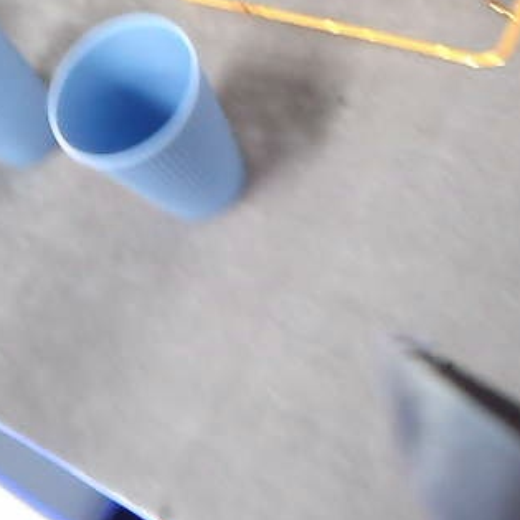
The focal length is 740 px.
Based on the photo, the length of the blue cup at pixel [132, 108] is estimated at 4.6 in.
The blue cup at pixel [132, 108] has a width of 3.0 in.
Seen from the camera, the blue cup at pixel [132, 108] lies at a depth of 17.2 in.
